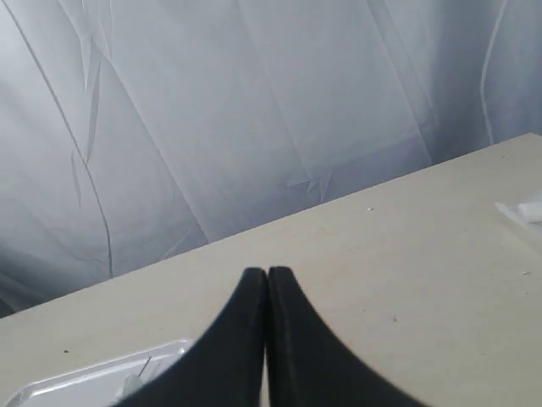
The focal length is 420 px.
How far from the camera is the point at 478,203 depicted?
0.533 m

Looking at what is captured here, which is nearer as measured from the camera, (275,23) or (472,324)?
(472,324)

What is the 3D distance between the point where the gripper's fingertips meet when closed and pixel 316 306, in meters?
0.367

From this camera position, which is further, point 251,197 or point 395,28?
point 251,197

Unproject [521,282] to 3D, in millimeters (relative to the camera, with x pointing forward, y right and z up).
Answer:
(390, 233, -90)

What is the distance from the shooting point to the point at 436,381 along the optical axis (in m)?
0.333

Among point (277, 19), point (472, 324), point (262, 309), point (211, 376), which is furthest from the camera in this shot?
point (277, 19)

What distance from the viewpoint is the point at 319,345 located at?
0.256ft

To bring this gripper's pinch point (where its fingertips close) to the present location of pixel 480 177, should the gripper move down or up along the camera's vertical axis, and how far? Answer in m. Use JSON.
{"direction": "up", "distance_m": 0.043}

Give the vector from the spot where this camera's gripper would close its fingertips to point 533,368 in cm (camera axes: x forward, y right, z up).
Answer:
(19.2, 19.6, -10.4)

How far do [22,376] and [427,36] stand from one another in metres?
0.800

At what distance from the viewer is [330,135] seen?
0.760 meters

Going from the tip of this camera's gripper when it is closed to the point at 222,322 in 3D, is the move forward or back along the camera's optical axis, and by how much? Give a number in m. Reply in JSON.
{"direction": "back", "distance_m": 0.034}

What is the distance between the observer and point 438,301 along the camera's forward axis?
40.8 centimetres

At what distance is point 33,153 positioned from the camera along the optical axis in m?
0.791

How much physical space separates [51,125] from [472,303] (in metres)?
0.729

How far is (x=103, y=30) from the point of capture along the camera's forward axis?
2.289 feet

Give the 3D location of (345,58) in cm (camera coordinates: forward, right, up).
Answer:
(71.2, 12.8, 21.5)

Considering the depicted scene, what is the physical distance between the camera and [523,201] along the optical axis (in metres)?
0.490

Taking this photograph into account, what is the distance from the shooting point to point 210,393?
2.41 inches

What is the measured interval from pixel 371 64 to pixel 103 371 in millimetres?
608

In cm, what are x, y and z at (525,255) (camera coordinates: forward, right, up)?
(42.0, 25.4, -7.0)

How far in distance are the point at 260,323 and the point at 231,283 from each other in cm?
50.6

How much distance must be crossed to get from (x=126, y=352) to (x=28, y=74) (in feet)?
1.671

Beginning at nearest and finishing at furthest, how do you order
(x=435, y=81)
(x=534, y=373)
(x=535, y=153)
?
(x=534, y=373) → (x=535, y=153) → (x=435, y=81)

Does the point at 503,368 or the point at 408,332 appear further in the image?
the point at 408,332

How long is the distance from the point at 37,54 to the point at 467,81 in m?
0.747
